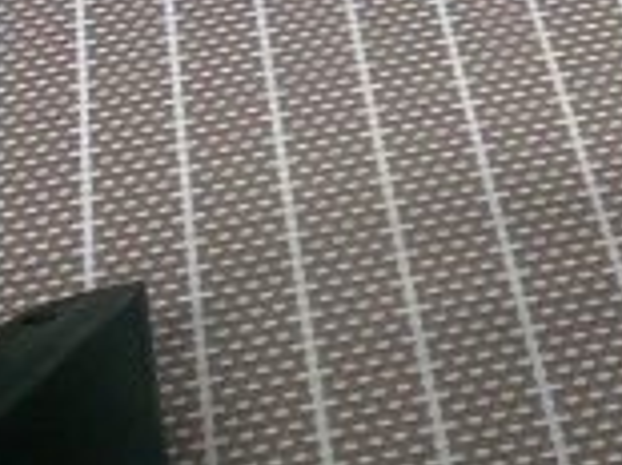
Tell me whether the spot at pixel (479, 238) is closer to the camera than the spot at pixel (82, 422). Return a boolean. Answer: false
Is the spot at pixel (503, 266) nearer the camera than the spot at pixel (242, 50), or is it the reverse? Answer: the spot at pixel (503, 266)
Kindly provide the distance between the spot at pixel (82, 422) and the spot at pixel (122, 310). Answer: around 0.4 inches
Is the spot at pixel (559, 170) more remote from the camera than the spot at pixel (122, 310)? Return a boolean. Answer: true
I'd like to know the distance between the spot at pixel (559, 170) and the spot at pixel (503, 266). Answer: around 0.6 inches
